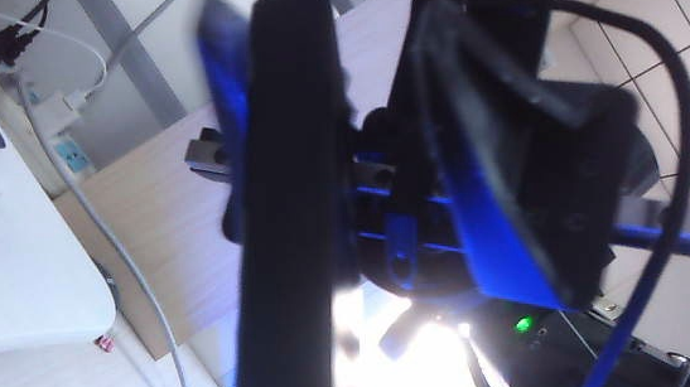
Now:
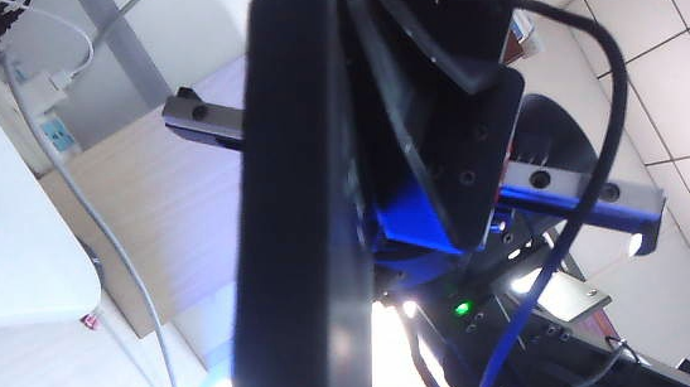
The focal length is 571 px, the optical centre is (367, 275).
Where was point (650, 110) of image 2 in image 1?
[662, 120]
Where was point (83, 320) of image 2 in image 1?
[97, 342]
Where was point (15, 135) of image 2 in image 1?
[29, 155]
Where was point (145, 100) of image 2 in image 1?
[159, 119]
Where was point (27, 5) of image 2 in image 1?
[41, 27]
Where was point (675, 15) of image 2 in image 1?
[686, 26]
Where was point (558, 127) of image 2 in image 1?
moved
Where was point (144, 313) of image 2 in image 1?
[159, 334]
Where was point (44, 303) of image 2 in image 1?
[57, 324]
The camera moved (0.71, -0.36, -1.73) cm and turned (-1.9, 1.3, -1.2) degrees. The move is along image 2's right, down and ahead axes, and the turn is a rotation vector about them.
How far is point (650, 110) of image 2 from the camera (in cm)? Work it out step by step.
In image 1: (662, 120)
Lens distortion: small
Corrected for the turn = (662, 120) rotated by (1.9, -1.3, 1.2) degrees = (652, 107)
Disparity in y = 107 - 110 = -3 px, too small to triangulate
Depth by eye ≈ 290.8 cm
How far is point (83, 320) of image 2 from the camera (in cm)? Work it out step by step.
In image 1: (97, 342)
Lens distortion: small
Corrected for the turn = (97, 342) rotated by (1.9, -1.3, 1.2) degrees = (81, 318)
Disparity in x = 81 - 83 = -2 px, too small to triangulate
Depth by eye ≈ 53.3 cm
